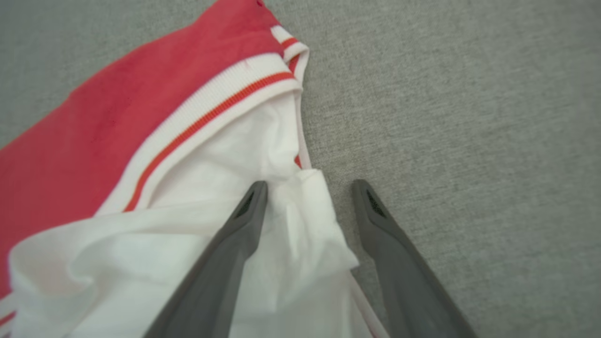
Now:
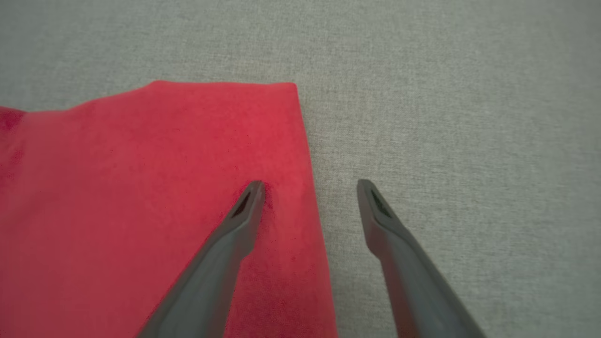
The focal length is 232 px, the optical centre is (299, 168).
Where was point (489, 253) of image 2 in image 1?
[425, 196]
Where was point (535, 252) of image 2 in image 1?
[495, 175]
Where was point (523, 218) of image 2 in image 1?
[467, 133]
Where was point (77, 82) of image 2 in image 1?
out of view
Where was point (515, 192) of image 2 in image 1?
[448, 101]
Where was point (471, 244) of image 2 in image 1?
[397, 192]
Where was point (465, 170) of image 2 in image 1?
[370, 96]
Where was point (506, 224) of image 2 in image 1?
[444, 148]
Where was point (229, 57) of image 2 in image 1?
[69, 67]
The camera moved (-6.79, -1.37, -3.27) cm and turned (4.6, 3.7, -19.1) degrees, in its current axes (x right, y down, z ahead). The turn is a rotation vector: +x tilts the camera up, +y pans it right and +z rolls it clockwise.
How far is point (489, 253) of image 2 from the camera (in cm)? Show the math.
Same point in image 1: (425, 196)
Lens distortion: small
With the camera's turn undone = (425, 196) rotated by (-4.6, -3.7, 19.1) degrees = (390, 251)
Parallax in x = 390 - 489 = -99 px
Pixels from centre = 390 - 299 = 91 px
Depth = (focal length * move right - pixels from centre * move ahead) / parallax = (232 * (-6.79) - 91 * (-3.27)) / (-99) = (-1575.28 - (-297.57)) / (-99) = -1277.71 / (-99) = 12.9 cm
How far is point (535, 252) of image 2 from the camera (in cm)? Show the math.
Same point in image 1: (495, 175)
Lens distortion: too large to triangulate
Depth: about 12.5 cm
